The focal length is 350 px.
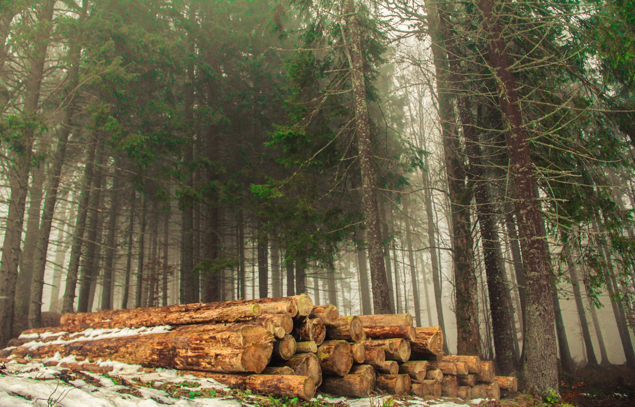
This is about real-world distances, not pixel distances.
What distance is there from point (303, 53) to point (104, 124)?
7.30 m

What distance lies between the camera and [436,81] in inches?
448

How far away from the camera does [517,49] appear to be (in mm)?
9695

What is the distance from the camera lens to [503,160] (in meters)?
10.5

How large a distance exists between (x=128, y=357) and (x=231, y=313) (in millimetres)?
2060

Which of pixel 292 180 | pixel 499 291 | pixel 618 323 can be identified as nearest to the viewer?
pixel 499 291

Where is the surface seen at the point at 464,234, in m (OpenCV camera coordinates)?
(4.25, 0.90, 10.05)

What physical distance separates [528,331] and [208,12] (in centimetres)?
1686

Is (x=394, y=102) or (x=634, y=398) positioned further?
(x=394, y=102)

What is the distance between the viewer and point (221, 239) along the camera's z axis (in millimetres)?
15297

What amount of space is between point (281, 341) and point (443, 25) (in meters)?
10.6

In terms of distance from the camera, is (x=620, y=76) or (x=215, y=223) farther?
(x=215, y=223)

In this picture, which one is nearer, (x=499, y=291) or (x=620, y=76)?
(x=620, y=76)

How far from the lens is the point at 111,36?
41.9 feet

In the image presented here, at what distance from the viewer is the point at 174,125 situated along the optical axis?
13523 mm

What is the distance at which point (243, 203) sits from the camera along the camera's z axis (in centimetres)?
1498

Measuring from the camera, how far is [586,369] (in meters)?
14.7

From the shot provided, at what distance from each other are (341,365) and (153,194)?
47.9 feet

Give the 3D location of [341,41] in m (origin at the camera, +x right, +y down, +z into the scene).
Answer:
(0.82, -5.63, 12.14)

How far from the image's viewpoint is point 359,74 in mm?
10344

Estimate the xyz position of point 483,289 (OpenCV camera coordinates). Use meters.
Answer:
(7.61, 3.93, 16.00)

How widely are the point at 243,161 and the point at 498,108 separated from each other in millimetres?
10224

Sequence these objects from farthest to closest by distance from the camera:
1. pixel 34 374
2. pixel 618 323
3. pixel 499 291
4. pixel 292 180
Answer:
pixel 618 323
pixel 292 180
pixel 499 291
pixel 34 374
